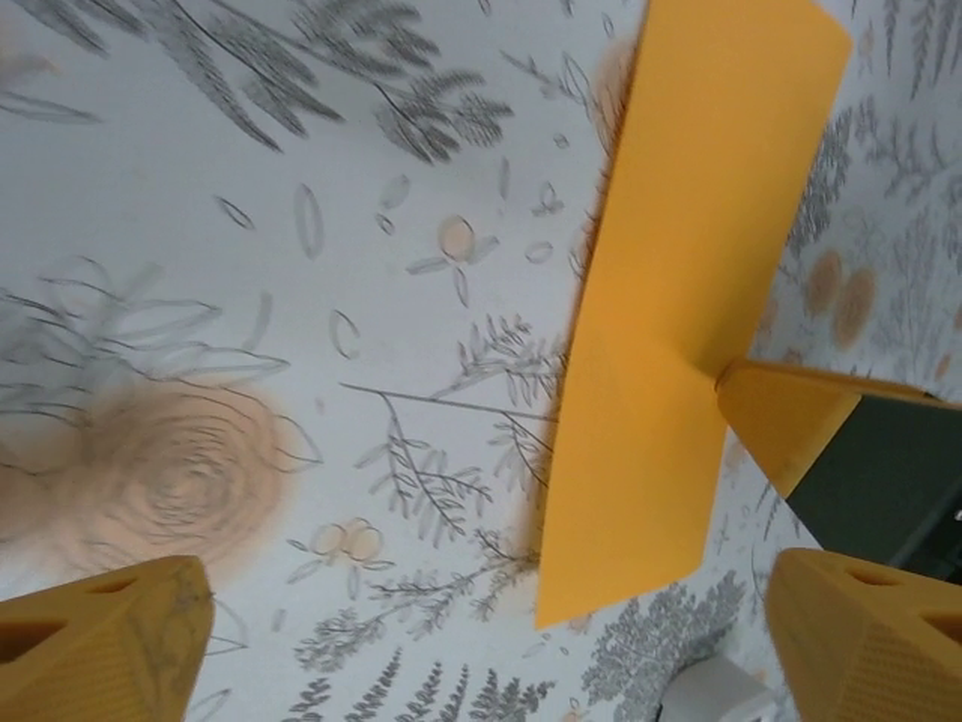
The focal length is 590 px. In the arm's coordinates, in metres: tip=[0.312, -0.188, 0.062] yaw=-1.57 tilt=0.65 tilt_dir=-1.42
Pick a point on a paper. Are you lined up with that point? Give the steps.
Paper: pixel (675, 286)
Spot straight below the gripper: (342, 452)
Offset right in the image ≈ 0.114 m
Offset up in the image ≈ 0.021 m
Image right, in the arm's axes = (cos(yaw), sin(yaw)) = (cos(-1.57), sin(-1.57)) = (0.001, -1.000)
Image up, in the arm's axes = (-sin(yaw), cos(yaw)) = (1.000, 0.001)
Move = offset right × image right + offset up × image up = 0.114 × (0.001, -1.000) + 0.021 × (1.000, 0.001) = (0.021, -0.114) m
Target = tip + move = (0.312, -0.188) + (0.021, -0.114) = (0.333, -0.302) m
Distance to move = √(0.021² + (-0.114)²) = 0.116 m
Lined up (within 0.02 m)? 0.116 ≥ 0.02, so no
